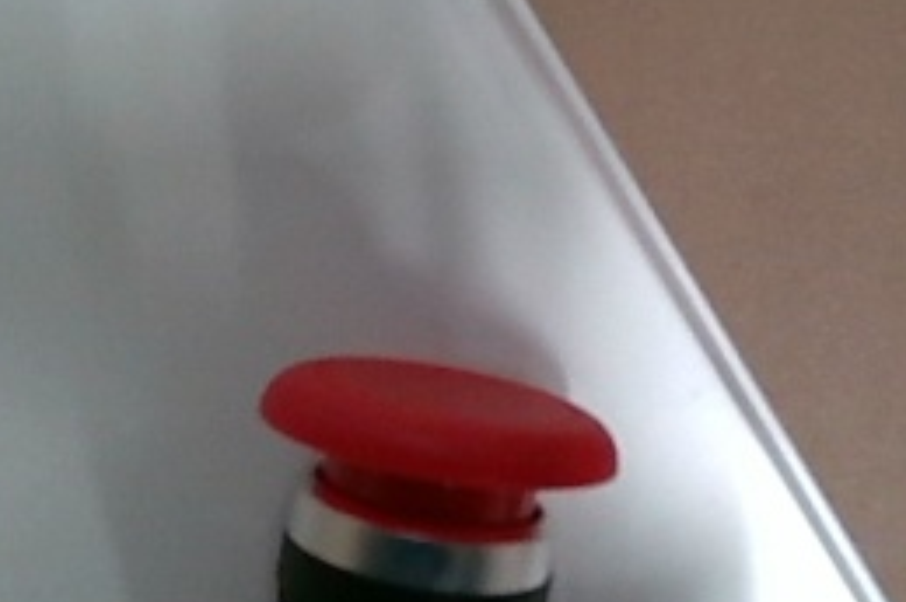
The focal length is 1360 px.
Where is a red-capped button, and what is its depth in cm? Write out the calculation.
Position in the image: (435, 453)
Edge pixels: (263, 415), (595, 482)
Apparent size = √((595 − 263)² + (482 − 415)²) = 339 px
Real size ≈ 3.6 cm
Depth = focal length × real size / apparent size = 1360 × 3.6 / 339 = 14.4 cm
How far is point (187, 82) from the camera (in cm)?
16.5
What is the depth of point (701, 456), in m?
0.171
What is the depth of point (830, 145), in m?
0.191
